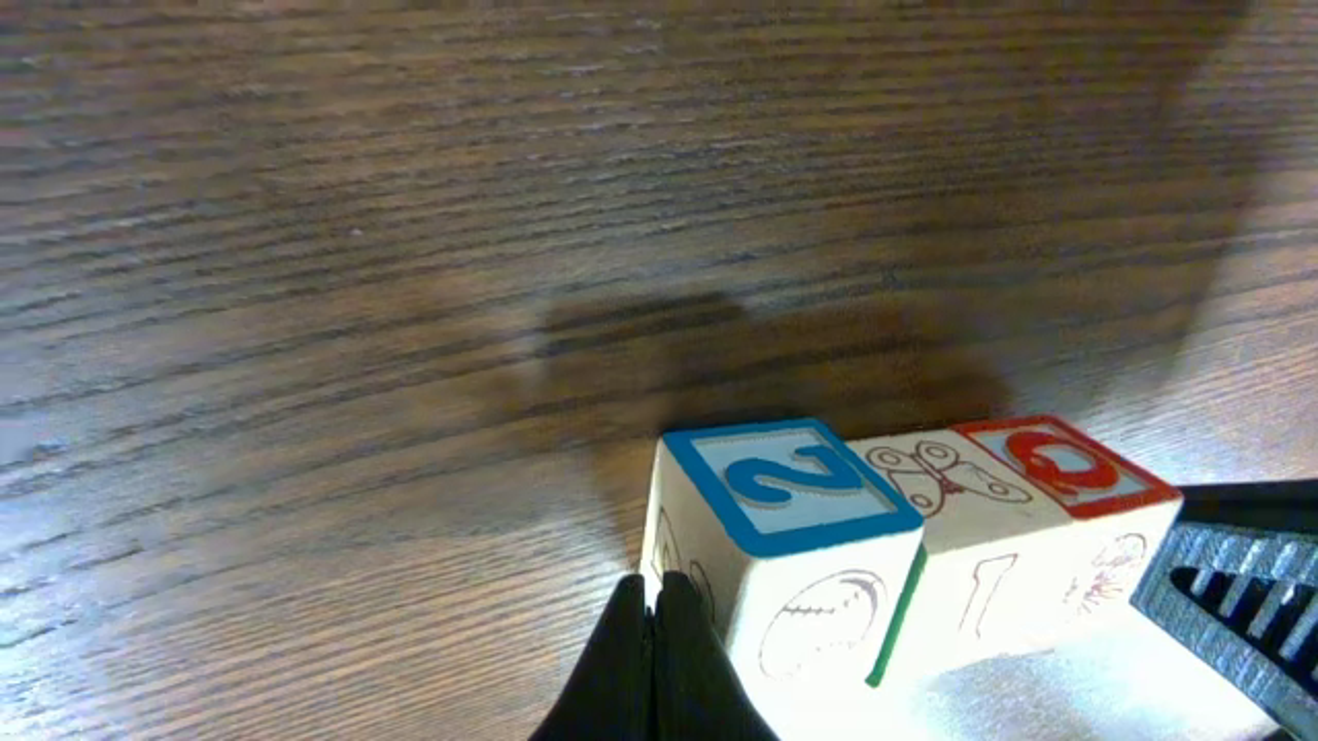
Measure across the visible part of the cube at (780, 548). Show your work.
True size ~ 4.4 cm
Opposite edges: (672, 433), (876, 651)
Size in pixels = sqrt((876 - 672)**2 + (651 - 433)**2) = 299 px
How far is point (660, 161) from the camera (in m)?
0.086
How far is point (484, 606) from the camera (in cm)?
10.7
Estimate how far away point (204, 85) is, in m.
0.065
